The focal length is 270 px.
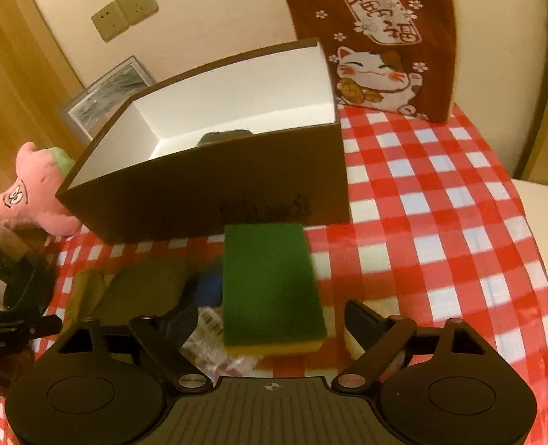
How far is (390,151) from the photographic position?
309mm

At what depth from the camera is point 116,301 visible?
0.248m

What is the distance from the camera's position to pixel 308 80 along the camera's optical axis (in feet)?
1.232

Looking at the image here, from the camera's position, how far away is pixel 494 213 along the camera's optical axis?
0.216 m

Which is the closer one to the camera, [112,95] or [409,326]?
[409,326]

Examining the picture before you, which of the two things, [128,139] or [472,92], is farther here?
[472,92]

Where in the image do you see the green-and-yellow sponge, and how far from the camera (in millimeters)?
[272,291], 190 millimeters

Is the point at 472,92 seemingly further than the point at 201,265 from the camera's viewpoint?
Yes

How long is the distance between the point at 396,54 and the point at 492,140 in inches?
24.32

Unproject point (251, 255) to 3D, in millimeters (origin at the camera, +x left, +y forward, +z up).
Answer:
(18, 212, -26)

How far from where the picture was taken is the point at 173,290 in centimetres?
23.1

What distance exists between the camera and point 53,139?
1.516ft

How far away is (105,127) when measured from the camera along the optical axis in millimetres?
354

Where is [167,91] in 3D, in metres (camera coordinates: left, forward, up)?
(0.180, 0.400, 0.227)

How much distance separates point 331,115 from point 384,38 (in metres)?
0.148

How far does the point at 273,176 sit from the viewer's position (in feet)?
0.721

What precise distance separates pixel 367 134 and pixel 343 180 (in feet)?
0.535

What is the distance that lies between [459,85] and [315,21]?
1.557 feet
